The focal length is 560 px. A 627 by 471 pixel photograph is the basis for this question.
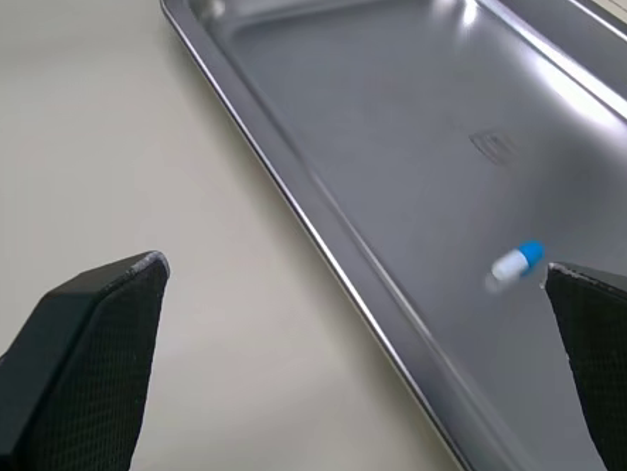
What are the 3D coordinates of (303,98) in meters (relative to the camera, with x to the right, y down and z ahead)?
(-0.005, -0.062, 0.249)

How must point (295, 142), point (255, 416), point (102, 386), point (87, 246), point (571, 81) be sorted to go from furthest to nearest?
1. point (571, 81)
2. point (295, 142)
3. point (87, 246)
4. point (255, 416)
5. point (102, 386)

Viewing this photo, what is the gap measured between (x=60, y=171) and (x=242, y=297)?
3.58 inches

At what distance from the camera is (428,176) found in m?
0.225

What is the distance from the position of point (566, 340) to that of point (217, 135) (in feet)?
0.558

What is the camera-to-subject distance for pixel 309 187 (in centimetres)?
18.7

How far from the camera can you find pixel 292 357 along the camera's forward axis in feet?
0.555

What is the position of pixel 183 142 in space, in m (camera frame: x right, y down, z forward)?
(-0.053, -0.038, 0.227)

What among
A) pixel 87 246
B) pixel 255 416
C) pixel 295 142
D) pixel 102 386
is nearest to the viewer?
pixel 102 386

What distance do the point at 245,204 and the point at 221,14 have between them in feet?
0.400

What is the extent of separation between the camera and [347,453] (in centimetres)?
15.2

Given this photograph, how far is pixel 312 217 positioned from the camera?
17.8 cm

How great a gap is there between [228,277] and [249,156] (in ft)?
0.198

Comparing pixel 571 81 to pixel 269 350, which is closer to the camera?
pixel 269 350

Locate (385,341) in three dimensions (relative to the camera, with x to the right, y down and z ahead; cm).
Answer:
(2.0, 2.9, 15.1)

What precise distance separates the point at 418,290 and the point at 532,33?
0.651ft

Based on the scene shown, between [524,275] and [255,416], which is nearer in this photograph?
[255,416]

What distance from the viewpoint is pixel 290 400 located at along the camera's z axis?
160 mm

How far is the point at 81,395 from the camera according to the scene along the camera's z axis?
6.5 cm

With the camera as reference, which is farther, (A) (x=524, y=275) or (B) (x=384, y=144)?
(B) (x=384, y=144)

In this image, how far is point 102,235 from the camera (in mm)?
193

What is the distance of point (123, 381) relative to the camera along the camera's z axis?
0.078 metres

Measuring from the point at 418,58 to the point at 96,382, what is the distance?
0.252 meters
